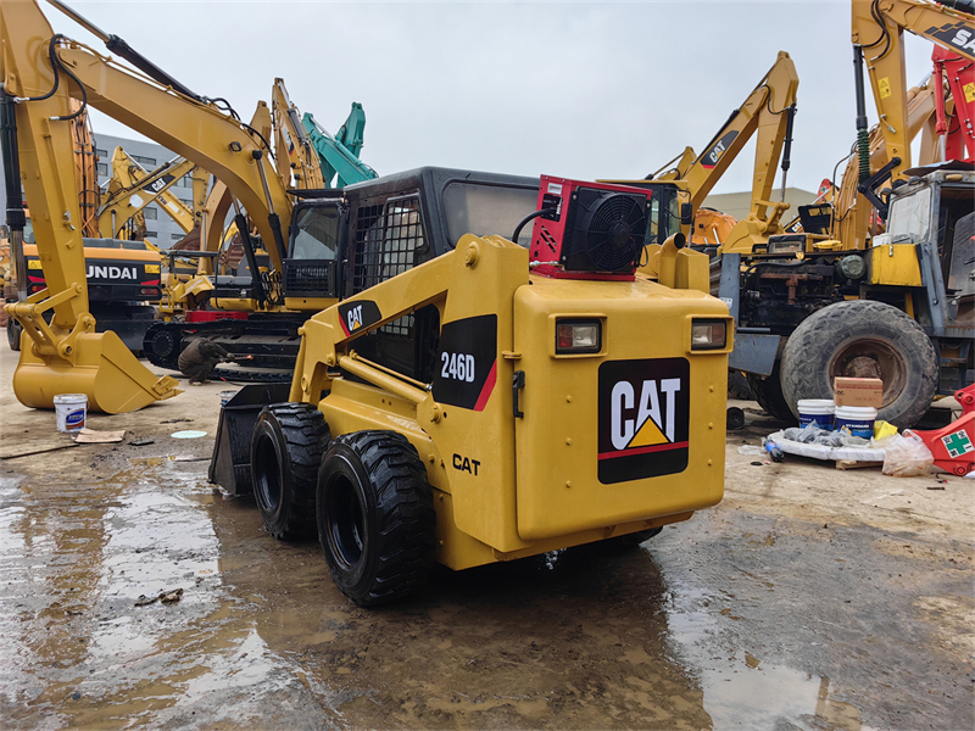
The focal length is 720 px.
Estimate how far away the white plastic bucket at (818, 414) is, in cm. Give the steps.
Edges: (798, 414), (834, 414)
Actual size ~ 30.5 cm
Size in the image = 834 - 798 = 36 px
Distance from the camera = focal length * actual size / size in the image = 720 * 30.5 / 36 = 610.0 cm
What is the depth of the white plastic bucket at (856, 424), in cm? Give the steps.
Edges: (835, 415), (876, 415)
Actual size ~ 33.7 cm
Size in the image = 876 - 835 = 41 px
Distance from the camera = focal length * actual size / size in the image = 720 * 33.7 / 41 = 591.8 cm
